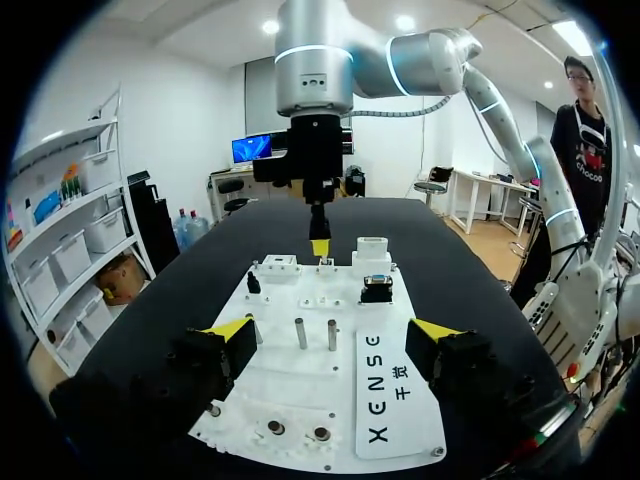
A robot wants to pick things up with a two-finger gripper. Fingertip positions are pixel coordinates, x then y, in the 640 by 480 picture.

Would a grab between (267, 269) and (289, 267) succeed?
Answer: No

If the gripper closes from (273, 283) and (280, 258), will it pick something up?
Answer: Yes

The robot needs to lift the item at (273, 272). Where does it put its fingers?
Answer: [[255, 269], [302, 267]]

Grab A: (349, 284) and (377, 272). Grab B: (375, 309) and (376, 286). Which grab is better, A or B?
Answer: B

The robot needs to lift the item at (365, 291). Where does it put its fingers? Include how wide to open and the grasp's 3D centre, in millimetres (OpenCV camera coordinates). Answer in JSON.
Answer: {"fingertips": [[349, 295], [401, 297]], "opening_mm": 66, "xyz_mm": [58, 66, 254]}

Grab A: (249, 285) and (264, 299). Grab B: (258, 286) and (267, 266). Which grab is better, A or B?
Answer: A

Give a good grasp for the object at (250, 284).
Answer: [[243, 304], [266, 282]]

